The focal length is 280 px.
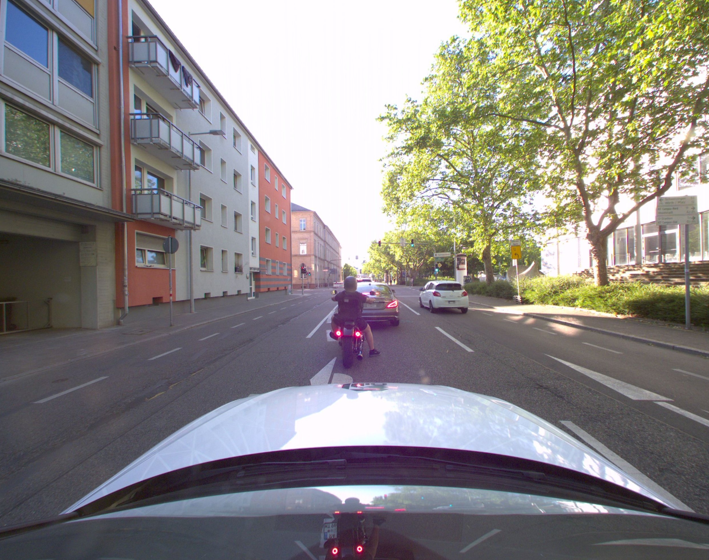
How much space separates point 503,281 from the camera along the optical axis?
17809 millimetres

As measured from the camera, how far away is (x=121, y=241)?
989 centimetres

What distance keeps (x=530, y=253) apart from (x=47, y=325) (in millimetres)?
63229

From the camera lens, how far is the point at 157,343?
25.1 ft

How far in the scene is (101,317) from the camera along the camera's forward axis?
9299 mm

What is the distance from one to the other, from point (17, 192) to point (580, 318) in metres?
16.2

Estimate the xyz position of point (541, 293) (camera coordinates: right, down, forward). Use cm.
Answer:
(918, 63, 1332)

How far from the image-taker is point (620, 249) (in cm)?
2363

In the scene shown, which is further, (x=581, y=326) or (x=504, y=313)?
(x=504, y=313)

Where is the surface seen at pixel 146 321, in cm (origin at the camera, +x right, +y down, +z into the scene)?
(-800, 158, 1087)

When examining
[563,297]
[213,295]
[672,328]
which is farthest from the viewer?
[213,295]

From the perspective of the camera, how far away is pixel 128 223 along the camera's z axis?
1021cm

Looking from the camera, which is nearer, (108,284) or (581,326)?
(581,326)

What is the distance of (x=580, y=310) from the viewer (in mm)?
10678

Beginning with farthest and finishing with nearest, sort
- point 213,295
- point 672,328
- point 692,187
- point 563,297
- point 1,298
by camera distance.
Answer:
1. point 692,187
2. point 213,295
3. point 563,297
4. point 1,298
5. point 672,328

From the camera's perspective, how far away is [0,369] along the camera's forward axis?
5463 mm

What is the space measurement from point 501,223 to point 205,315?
2304cm

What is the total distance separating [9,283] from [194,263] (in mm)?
5835

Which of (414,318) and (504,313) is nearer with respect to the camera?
(414,318)

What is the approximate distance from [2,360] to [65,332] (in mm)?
2998

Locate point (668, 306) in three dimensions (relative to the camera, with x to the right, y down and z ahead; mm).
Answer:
(9204, 753, 7859)

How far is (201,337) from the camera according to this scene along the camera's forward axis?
26.9ft

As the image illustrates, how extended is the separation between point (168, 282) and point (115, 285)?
236cm
